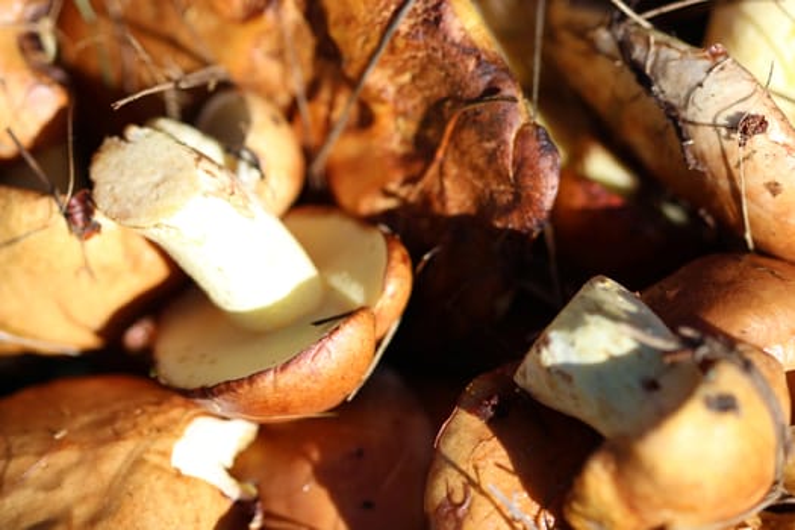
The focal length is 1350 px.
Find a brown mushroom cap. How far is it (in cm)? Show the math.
Location: (303, 344)
Edges: (188, 392), (406, 256)
Size in pixels = √((406 − 188)² + (392 − 256)²) = 257 px
Actual size ≈ 5.4 cm
Depth = focal length × actual size ÷ size in pixels = 1350 × 5.4 ÷ 257 = 28.4 cm
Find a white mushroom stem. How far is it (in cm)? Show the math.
Location: (206, 226)
Edges: (103, 144), (309, 311)
Size in pixels = √((309 − 103)² + (311 − 144)²) = 265 px
Actual size ≈ 5.4 cm
Depth = focal length × actual size ÷ size in pixels = 1350 × 5.4 ÷ 265 = 27.5 cm
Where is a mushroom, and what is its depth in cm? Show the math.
Location: (255, 282)
Edges: (100, 149), (364, 376)
Size in pixels = √((364 − 100)² + (376 − 149)²) = 348 px
Actual size ≈ 7.2 cm
Depth = focal length × actual size ÷ size in pixels = 1350 × 7.2 ÷ 348 = 27.9 cm
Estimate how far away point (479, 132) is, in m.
0.291
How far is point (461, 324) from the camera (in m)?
0.313
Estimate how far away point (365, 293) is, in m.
0.287
